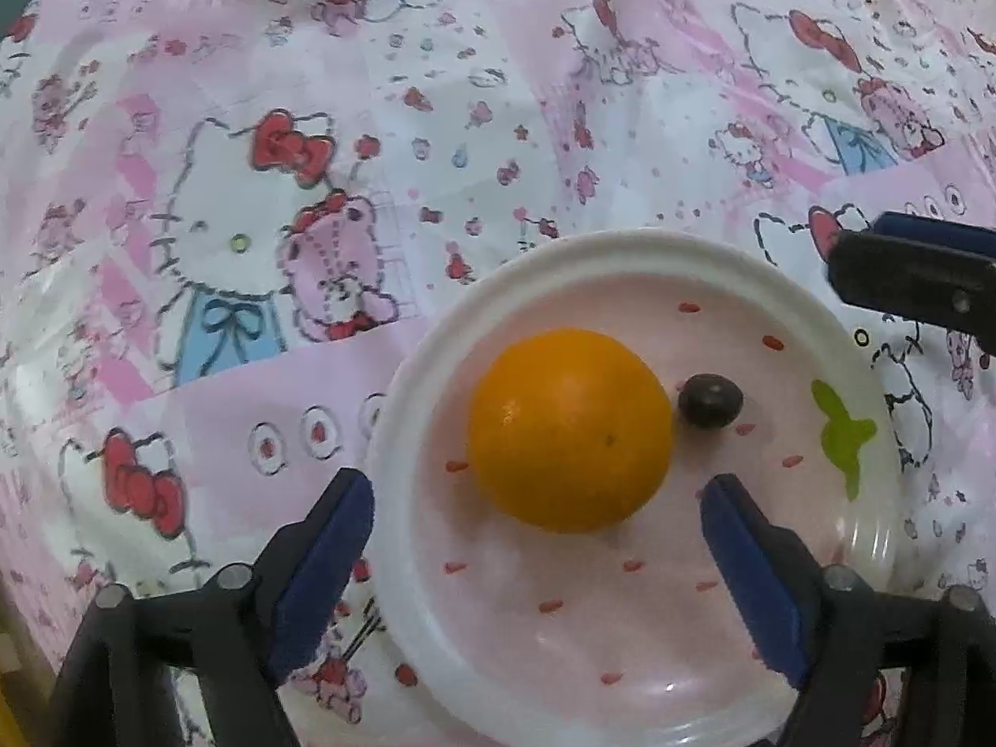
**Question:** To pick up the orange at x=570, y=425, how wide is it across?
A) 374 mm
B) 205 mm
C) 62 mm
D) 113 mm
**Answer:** C) 62 mm

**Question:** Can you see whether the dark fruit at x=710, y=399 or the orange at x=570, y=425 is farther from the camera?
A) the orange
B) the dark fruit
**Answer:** B) the dark fruit

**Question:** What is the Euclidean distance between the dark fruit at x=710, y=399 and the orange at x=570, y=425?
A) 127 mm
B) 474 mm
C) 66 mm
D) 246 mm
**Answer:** C) 66 mm

